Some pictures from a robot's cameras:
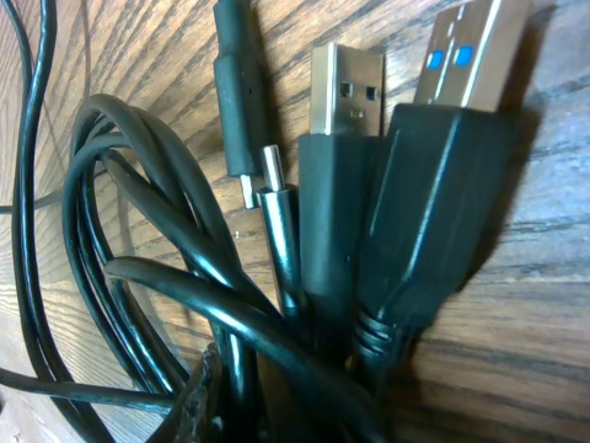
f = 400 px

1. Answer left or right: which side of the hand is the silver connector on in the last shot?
Right.
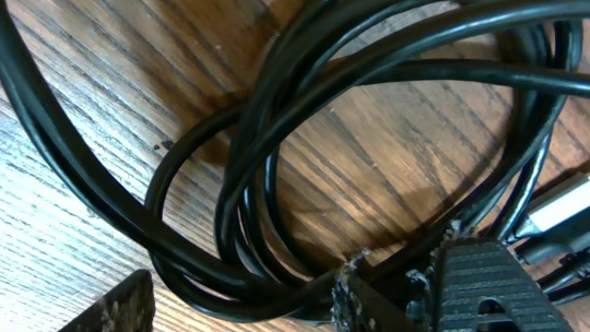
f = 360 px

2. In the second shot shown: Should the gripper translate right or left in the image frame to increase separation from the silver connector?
Left.
